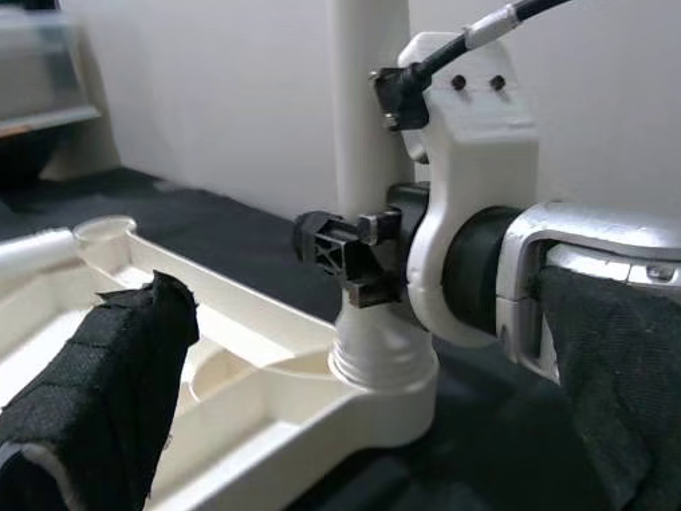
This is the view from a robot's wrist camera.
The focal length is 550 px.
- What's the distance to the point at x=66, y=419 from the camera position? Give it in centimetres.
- about 6.2 cm
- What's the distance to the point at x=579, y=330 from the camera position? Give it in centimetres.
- about 8.8 cm
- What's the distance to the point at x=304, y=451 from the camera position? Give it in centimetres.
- about 25.3 cm
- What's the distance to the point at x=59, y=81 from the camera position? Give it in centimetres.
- about 85.7 cm
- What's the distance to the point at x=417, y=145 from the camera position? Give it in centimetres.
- about 22.0 cm
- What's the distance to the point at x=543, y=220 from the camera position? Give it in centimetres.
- about 17.7 cm
